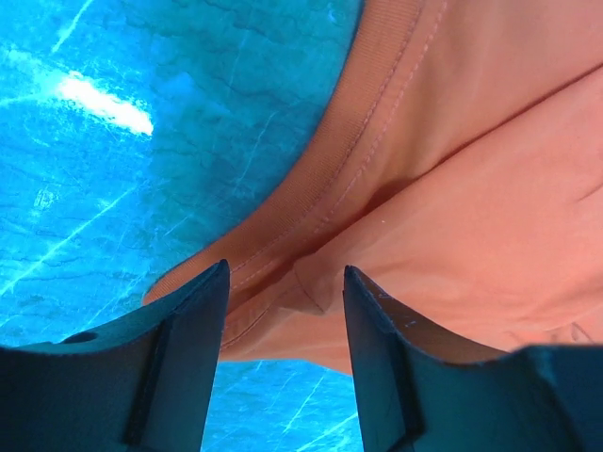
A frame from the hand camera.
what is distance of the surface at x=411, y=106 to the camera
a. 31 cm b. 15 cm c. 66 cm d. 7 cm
b

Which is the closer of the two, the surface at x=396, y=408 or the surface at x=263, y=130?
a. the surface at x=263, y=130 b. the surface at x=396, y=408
b

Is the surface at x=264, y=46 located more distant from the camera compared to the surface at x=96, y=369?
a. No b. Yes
b

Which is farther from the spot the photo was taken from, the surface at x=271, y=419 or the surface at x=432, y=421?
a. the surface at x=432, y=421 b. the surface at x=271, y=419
b

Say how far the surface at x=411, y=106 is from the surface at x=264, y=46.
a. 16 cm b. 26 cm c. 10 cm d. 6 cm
d

